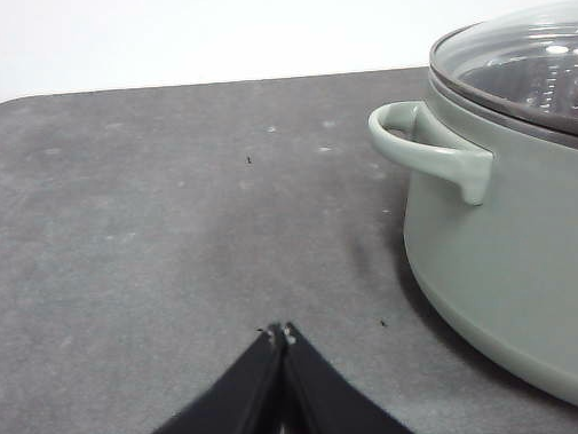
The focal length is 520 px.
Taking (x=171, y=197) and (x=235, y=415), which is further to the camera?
(x=171, y=197)

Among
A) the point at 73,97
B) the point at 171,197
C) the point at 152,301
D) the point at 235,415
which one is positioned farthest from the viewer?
the point at 73,97

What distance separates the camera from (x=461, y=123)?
23.9 centimetres

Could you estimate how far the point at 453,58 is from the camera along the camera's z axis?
301mm

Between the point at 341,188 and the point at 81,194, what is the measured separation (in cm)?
23.5

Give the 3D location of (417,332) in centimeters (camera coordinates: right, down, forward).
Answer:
(7.4, 6.7, 30.1)

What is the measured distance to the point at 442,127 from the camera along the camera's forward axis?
253mm

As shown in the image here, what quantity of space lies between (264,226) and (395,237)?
10.1 centimetres

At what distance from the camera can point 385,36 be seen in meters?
0.762

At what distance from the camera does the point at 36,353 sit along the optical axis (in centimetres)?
29.8

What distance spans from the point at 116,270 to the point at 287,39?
0.494 meters

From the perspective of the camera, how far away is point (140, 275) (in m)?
0.360

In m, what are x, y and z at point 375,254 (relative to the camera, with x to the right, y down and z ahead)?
(0.062, 0.027, 0.370)

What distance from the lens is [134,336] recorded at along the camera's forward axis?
308 millimetres

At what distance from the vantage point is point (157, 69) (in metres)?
0.746

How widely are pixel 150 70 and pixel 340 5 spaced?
0.922 feet

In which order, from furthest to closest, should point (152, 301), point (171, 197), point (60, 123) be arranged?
point (60, 123) → point (171, 197) → point (152, 301)

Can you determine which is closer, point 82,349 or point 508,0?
point 82,349

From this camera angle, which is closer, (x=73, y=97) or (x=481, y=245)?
(x=481, y=245)

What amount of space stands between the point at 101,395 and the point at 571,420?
0.766 ft

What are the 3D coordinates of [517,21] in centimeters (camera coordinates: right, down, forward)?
(14.7, -12.6, 34.3)

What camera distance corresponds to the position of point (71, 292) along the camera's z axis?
1.139 feet

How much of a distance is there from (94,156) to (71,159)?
0.023 meters
